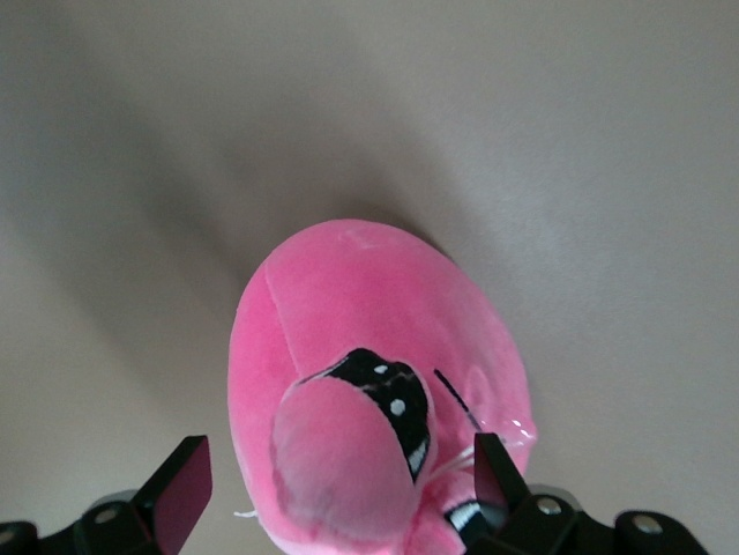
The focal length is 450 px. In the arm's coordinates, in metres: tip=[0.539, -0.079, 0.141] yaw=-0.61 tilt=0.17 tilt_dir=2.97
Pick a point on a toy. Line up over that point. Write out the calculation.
Toy: pixel (373, 359)
Going straight down, the gripper lands at: (353, 414)
Error right in the picture ≈ 0.005 m
Error up in the picture ≈ 0.016 m
Picture right, in the arm's axes = (cos(yaw), sin(yaw)) = (cos(-0.61), sin(-0.61)) = (0.820, -0.573)
Picture up, in the arm's axes = (-sin(yaw), cos(yaw)) = (0.573, 0.820)
Move = error right * picture right + error up * picture up = 0.005 * (0.820, -0.573) + 0.016 * (0.573, 0.820) = (0.013, 0.010) m
New position = tip + move = (0.539, -0.079) + (0.013, 0.010) = (0.552, -0.069) m
Length of the move = sqrt(0.013^2 + 0.010^2) = 0.016 m
Already lined up (within 0.02 m)? 0.016 < 0.02, so yes
